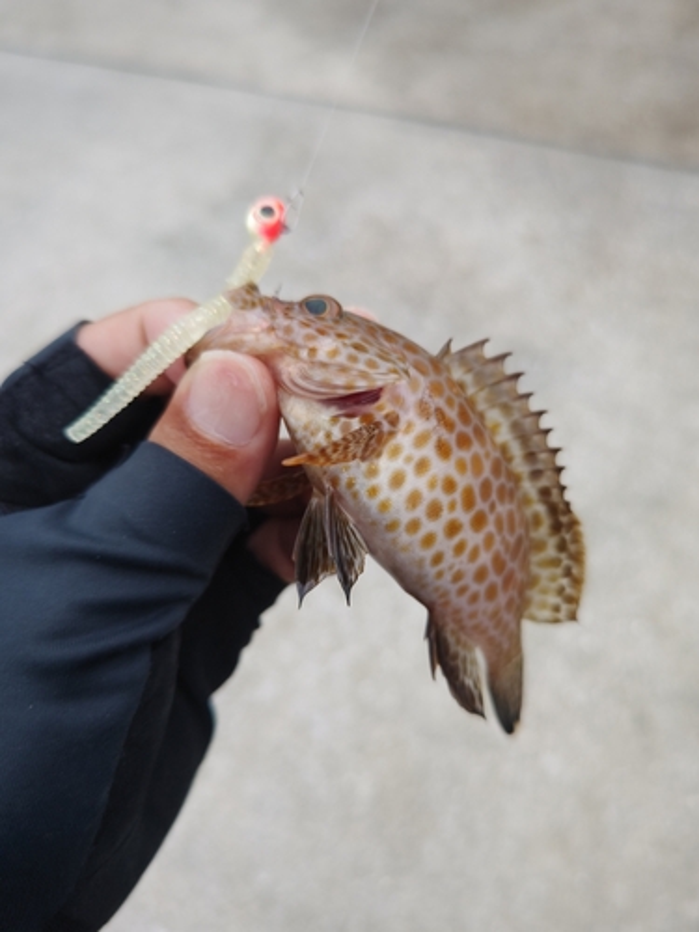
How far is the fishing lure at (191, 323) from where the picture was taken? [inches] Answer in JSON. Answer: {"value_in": 8.5}
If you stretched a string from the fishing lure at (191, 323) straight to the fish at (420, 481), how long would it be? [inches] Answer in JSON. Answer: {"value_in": 2.0}
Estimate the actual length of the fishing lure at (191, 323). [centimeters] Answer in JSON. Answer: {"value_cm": 5.8}
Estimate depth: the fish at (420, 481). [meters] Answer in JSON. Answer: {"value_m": 0.218}
